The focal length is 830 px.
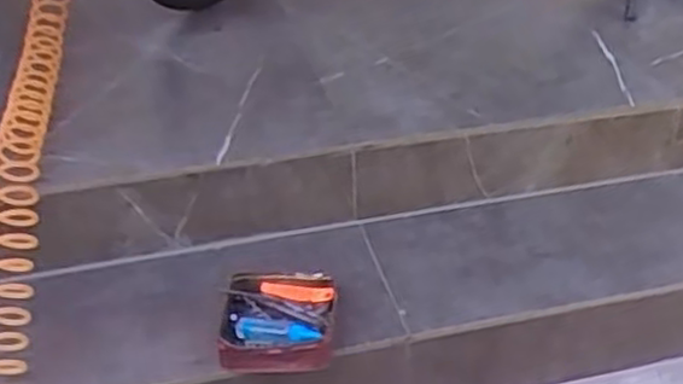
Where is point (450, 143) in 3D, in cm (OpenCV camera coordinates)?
(18.2, -8.1, 138.3)

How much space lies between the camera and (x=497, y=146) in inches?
55.55

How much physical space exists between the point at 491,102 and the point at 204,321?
63.3cm

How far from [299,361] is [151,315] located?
25.5 centimetres

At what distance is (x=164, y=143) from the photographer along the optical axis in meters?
1.408

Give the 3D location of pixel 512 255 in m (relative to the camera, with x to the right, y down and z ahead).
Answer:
(0.278, 0.103, 1.347)

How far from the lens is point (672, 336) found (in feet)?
4.137

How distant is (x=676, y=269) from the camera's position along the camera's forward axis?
1.268 meters

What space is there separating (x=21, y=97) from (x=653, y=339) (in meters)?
1.094

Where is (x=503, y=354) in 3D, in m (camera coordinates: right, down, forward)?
(0.238, 0.238, 1.212)

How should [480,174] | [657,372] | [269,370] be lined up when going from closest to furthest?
[269,370] < [657,372] < [480,174]

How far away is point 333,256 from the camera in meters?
1.324

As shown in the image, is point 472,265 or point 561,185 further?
point 561,185

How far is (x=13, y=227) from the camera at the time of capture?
119.8 centimetres

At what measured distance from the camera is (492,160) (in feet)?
4.657

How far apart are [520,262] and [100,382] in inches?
25.93

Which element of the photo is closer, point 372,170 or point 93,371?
point 93,371

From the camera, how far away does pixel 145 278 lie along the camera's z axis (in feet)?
4.258

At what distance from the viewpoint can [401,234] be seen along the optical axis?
1379mm

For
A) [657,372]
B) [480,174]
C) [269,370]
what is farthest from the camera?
[480,174]

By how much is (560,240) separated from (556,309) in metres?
0.184

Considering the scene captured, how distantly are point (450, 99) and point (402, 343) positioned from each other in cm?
48.7

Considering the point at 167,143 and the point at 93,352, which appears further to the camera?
the point at 167,143
